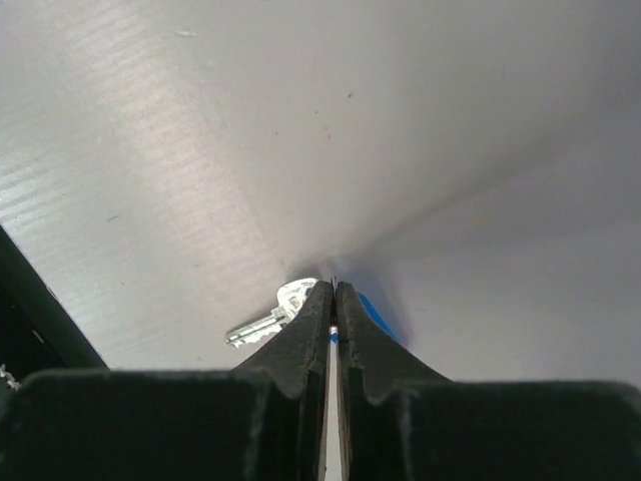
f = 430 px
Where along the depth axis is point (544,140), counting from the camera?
139 mm
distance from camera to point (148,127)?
145 mm
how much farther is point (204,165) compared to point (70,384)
114 mm
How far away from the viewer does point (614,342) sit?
168 mm
